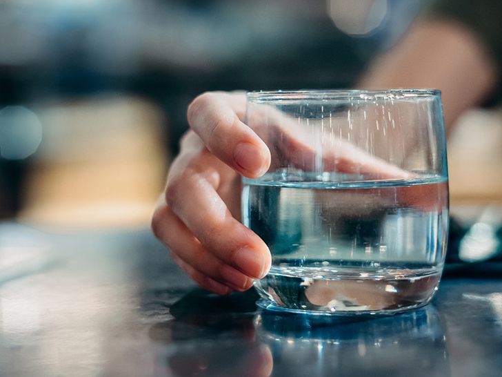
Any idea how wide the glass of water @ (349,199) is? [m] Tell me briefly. The real width of the glass of water @ (349,199) is roughly 0.081m.
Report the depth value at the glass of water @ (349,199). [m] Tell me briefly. The camera is separated from the glass of water @ (349,199) by 0.435m.
